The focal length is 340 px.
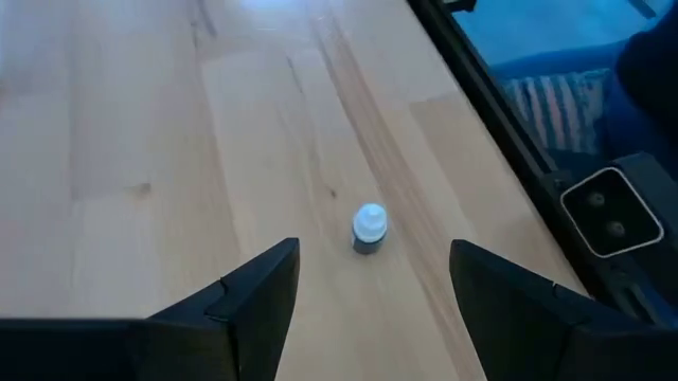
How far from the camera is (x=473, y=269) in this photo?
0.296 feet

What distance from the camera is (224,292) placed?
6.9 centimetres

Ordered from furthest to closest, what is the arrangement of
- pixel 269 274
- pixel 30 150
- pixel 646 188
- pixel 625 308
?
pixel 30 150 > pixel 625 308 > pixel 646 188 > pixel 269 274

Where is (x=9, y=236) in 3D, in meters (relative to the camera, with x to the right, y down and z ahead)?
(-0.200, 0.026, 0.204)

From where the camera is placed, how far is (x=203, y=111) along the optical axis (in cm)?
24.8

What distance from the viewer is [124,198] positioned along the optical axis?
217 millimetres

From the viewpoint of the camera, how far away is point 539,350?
6.5cm

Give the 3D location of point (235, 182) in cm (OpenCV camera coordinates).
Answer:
(-7.0, -0.8, 22.5)

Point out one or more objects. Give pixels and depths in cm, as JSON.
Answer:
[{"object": "bottle", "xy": [369, 229], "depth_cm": 17.4}]

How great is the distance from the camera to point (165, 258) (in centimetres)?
20.2

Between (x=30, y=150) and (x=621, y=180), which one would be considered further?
(x=30, y=150)

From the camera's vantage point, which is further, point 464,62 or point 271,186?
point 464,62

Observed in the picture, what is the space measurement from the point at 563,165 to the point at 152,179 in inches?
10.99

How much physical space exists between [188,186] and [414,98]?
174 millimetres

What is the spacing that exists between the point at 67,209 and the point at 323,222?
161 mm

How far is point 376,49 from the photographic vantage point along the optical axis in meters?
0.282

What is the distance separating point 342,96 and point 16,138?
22.8cm

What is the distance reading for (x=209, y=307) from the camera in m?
0.063
